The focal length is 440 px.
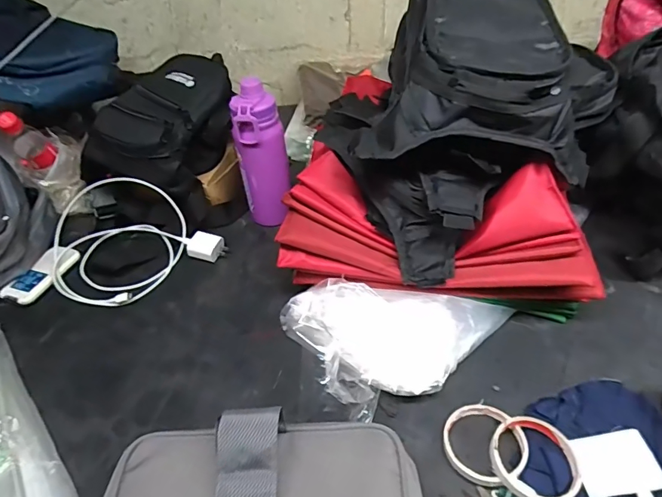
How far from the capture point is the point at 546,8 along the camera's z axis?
54.8 cm

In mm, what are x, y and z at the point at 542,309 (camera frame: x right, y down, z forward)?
(264, 76, 551)

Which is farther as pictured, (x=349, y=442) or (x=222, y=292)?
(x=222, y=292)

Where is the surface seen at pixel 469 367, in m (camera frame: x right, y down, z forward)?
(0.165, 0.141, 0.525)

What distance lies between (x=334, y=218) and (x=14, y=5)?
0.79 metres

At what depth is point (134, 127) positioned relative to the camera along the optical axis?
2.265ft

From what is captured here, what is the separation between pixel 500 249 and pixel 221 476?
0.40 metres

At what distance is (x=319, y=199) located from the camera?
0.59m

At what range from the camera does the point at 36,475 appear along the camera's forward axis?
17.87 inches

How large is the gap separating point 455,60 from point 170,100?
45.5cm

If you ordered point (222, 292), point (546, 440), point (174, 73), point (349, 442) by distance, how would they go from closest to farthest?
point (349, 442)
point (546, 440)
point (222, 292)
point (174, 73)

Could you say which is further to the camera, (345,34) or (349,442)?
(345,34)

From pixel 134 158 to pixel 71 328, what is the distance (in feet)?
0.89

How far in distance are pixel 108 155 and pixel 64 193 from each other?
0.437ft

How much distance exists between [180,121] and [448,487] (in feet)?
2.03

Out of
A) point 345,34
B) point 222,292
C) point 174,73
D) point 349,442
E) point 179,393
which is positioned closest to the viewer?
point 349,442

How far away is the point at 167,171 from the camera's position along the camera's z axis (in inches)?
27.31

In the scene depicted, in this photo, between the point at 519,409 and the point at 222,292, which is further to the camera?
the point at 222,292

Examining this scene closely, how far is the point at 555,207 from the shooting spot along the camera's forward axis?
527mm

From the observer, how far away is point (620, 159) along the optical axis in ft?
2.03

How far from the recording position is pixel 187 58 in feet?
2.56

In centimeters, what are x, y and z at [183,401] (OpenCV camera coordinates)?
(-17.8, 18.4, 53.0)

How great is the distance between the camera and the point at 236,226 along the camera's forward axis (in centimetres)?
77.4
